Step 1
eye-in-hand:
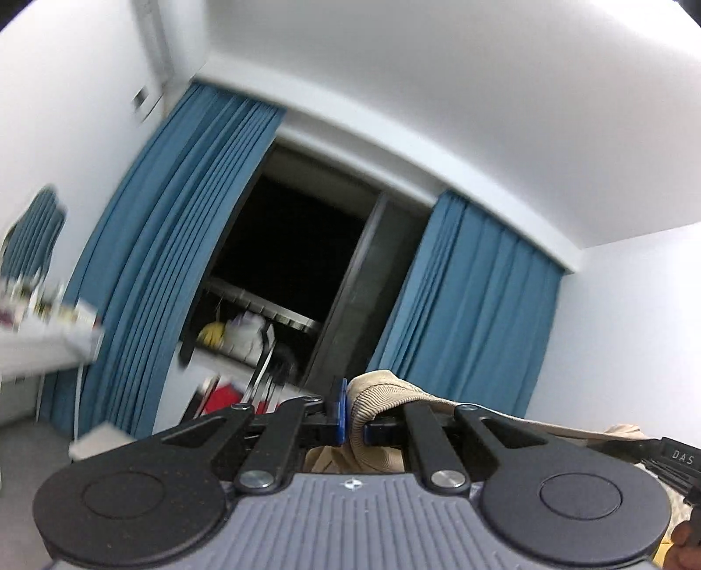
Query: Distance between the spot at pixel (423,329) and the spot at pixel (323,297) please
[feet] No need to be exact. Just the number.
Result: 2
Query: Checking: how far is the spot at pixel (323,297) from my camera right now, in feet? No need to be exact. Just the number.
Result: 7
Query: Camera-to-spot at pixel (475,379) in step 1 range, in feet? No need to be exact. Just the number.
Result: 7
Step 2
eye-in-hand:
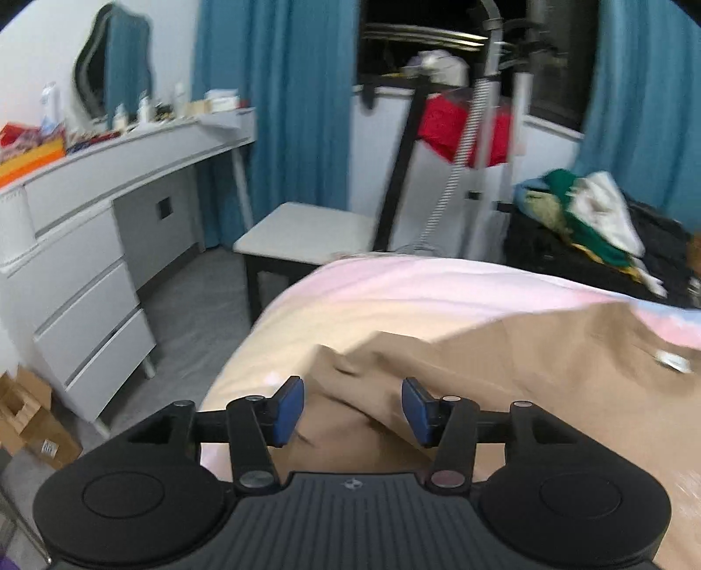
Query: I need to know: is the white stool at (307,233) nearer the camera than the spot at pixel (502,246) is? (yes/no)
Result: yes
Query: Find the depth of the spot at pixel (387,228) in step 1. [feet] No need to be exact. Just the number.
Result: 7
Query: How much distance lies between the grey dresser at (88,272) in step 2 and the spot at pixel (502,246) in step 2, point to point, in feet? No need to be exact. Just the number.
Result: 5
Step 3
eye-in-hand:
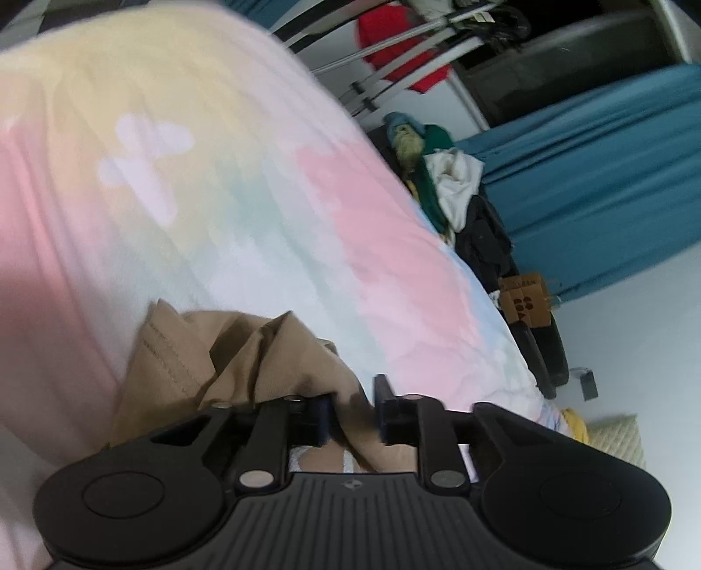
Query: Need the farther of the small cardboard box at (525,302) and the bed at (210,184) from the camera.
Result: small cardboard box
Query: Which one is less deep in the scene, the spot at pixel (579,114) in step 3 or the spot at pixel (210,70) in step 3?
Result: spot at pixel (210,70) in step 3
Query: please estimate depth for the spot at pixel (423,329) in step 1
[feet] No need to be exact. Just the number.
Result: 7
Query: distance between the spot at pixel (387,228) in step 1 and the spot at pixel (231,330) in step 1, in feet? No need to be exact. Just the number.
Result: 4
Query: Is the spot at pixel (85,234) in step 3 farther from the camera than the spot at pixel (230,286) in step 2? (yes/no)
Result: no
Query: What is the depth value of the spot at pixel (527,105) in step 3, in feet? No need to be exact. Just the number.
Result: 4
